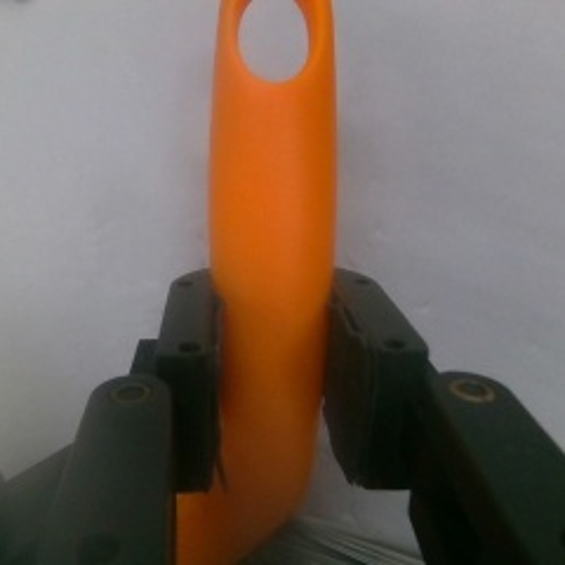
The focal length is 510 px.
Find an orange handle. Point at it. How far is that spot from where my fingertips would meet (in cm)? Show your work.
Where the fingertips would meet: at (262, 320), depth ≈ 11.2 cm
Orange handle: at (274, 116), depth ≈ 8.5 cm
Forward = object depth - fingertip depth = 8.5 - 11.2 = -2.7 cm
Right of the fingertips ≈ 0.0 cm
Down from the fingertips ≈ -3.6 cm
Total distance = √(forward² + right² + down²) = √((-2.7)² + 0.0² + (-3.6)²) = 4.5 cm
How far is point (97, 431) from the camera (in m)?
0.061
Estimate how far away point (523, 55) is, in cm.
13.8
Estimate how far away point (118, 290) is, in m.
0.128
